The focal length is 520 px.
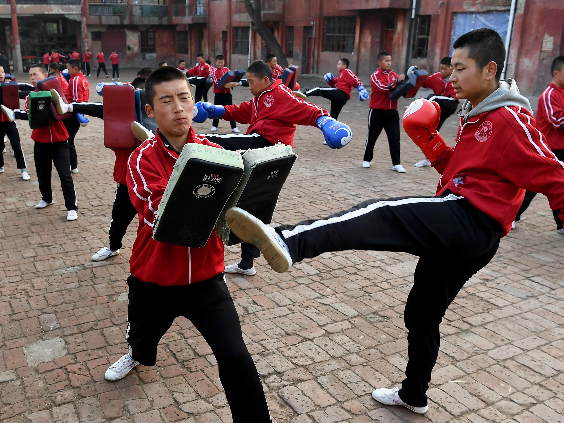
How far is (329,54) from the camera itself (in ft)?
85.1

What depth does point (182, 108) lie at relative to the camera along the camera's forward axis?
2.74 metres

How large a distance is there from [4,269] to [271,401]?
3.25 meters

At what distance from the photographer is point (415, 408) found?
3.08m

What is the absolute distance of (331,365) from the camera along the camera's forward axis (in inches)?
140

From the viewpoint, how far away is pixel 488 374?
3475mm

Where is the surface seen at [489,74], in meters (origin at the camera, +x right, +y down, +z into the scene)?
(1.08, -0.72, 2.68)

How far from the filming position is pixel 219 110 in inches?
221

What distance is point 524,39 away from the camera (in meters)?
17.1

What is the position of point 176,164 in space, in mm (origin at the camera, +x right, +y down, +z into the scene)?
(-449, -199, 2197)

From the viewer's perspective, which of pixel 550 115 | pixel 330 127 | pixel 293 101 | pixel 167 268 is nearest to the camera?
pixel 167 268

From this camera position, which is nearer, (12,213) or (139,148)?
(139,148)

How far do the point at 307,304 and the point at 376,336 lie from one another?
0.72 metres

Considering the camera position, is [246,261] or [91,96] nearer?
[246,261]

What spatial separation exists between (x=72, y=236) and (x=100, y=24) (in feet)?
109

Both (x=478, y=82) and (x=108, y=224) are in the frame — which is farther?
(x=108, y=224)

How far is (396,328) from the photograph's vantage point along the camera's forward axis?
13.2ft

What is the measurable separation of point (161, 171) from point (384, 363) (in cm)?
207

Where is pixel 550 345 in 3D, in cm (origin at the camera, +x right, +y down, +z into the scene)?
(201, 100, 385)

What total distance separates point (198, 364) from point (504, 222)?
2.18 metres

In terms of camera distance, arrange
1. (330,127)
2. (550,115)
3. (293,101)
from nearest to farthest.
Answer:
1. (330,127)
2. (293,101)
3. (550,115)

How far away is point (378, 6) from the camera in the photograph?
71.0 feet

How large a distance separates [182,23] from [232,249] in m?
33.7
